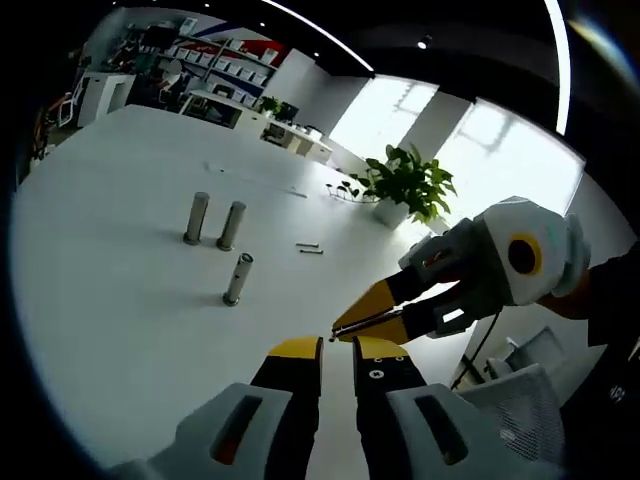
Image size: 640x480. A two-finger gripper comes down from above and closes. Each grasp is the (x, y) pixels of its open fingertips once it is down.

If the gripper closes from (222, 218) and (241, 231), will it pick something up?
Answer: Yes

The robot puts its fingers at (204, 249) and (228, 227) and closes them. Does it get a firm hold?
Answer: No

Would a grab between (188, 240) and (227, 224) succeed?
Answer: No

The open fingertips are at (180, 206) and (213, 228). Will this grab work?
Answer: Yes

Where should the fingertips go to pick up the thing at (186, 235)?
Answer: [[183, 209], [210, 224]]

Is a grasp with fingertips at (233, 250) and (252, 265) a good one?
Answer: No

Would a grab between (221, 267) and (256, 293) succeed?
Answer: Yes

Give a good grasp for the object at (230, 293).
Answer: [[215, 264], [262, 295]]

